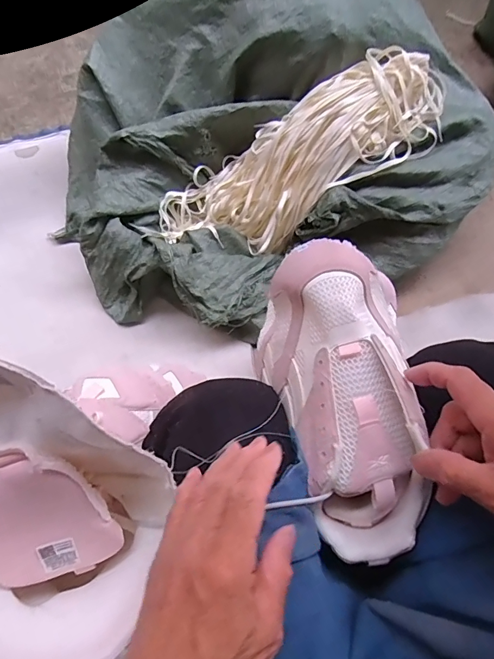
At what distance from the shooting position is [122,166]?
80.5 cm

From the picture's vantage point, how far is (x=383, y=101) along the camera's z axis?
2.291 ft

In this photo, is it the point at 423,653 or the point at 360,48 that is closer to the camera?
the point at 423,653

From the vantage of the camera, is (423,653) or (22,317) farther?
(22,317)

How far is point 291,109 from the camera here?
0.764 meters

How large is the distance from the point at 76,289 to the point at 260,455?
0.687 m

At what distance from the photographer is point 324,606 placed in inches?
11.62

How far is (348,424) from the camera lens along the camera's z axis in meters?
0.311

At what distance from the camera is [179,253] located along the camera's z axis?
71.1 centimetres

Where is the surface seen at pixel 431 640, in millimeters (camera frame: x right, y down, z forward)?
(134, 226, 310)

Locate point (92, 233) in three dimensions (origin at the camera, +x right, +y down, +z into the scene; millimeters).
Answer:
(-274, -170, 753)

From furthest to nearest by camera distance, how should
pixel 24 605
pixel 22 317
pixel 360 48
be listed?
pixel 22 317, pixel 360 48, pixel 24 605

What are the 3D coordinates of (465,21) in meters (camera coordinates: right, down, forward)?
(0.661, -0.932, 1.289)

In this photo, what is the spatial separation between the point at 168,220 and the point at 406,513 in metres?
0.663

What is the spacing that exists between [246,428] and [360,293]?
13.5cm

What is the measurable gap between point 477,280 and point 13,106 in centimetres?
116.3

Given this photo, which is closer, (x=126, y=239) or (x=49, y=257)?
(x=126, y=239)

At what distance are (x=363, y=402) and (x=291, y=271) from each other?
11.4 centimetres

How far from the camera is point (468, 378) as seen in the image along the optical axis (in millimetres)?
283

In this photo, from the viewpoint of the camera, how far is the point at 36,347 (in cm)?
78.7

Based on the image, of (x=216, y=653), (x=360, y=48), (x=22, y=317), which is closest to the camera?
(x=216, y=653)

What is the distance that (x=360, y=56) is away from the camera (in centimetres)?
72.7

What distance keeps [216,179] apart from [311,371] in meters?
0.610
